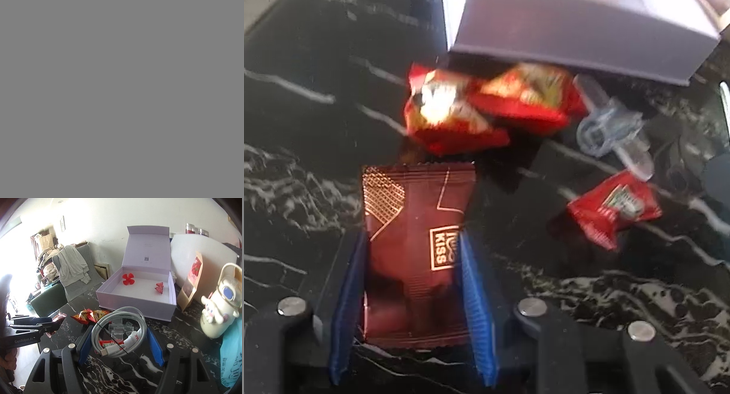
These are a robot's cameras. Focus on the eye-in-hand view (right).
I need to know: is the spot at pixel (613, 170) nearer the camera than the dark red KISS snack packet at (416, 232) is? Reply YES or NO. NO
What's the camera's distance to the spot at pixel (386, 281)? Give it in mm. About 116 mm from the camera.
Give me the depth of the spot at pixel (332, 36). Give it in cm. 21 cm from the camera.
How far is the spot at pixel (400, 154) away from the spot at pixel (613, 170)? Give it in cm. Looks like 13 cm.
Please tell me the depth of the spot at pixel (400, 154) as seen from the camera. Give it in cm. 19 cm, roughly.
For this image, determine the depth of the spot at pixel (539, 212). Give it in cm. It's about 20 cm away.
